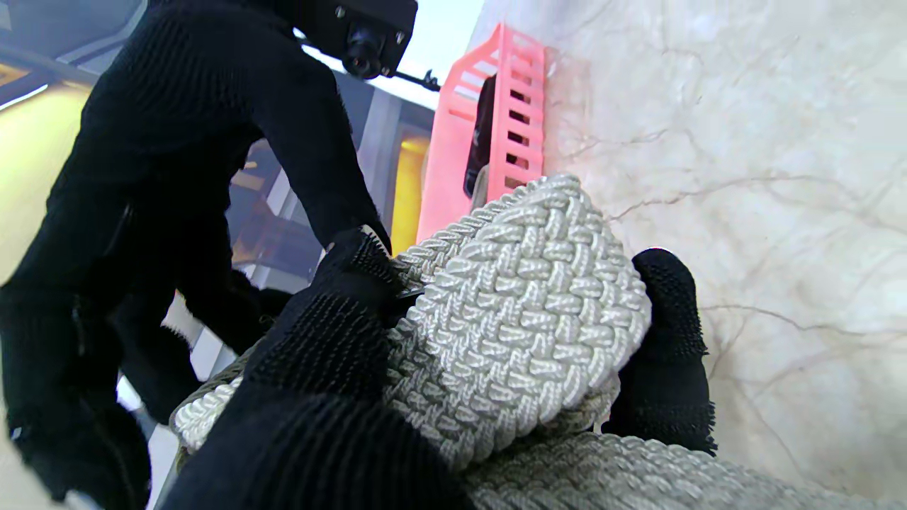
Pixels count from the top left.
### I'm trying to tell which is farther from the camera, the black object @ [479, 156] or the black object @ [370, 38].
black object @ [479, 156]

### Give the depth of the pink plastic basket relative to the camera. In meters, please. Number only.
0.377

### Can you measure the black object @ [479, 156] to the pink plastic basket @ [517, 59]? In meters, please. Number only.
0.097

